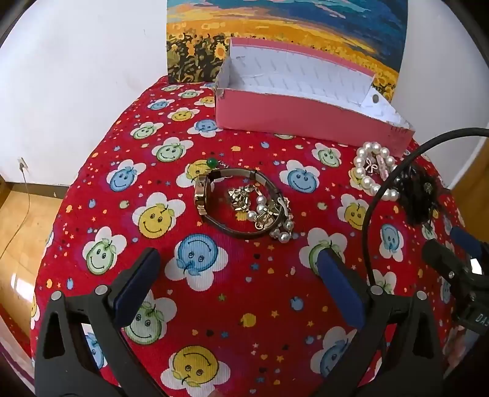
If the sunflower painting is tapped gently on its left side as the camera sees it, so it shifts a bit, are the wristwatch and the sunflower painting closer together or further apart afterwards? closer together
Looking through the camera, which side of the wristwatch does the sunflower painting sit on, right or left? left
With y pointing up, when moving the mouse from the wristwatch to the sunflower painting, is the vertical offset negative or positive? positive
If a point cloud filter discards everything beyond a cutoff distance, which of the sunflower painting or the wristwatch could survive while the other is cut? the wristwatch
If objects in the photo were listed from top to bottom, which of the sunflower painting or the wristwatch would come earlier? the sunflower painting
